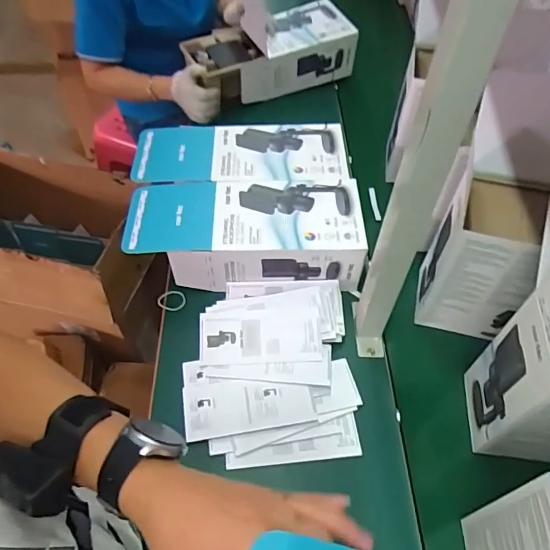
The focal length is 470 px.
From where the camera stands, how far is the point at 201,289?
30.38 inches

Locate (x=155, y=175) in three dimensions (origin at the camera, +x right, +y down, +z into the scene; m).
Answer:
(-0.206, -0.171, 0.802)

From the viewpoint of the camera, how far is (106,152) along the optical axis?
4.741 ft

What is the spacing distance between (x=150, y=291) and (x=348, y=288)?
672 millimetres

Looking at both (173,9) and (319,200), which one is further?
(173,9)

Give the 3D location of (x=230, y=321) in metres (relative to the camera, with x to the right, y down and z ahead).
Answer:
(-0.068, 0.071, 0.716)

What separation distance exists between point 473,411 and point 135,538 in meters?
0.47

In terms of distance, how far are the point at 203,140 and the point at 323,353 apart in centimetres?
44.2

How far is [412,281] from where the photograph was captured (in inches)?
32.89

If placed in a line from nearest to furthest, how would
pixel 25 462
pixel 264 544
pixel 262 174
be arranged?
pixel 264 544
pixel 25 462
pixel 262 174

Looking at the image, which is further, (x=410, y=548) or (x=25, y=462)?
(x=410, y=548)

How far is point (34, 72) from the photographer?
224.8cm

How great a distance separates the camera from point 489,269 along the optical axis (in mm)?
617

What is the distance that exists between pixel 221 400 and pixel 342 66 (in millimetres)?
893

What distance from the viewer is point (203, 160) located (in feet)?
2.69

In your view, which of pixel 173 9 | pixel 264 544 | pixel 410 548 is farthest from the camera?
pixel 173 9

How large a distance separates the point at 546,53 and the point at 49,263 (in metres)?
1.06

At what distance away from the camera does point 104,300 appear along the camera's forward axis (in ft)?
3.61

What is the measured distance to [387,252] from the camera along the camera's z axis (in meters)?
0.71

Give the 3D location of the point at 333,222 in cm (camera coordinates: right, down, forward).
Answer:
(9.2, -8.3, 72.7)

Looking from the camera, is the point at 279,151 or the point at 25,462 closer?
the point at 25,462

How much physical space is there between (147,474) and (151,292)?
0.98 m

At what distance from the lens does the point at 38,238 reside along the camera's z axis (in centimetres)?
139.3
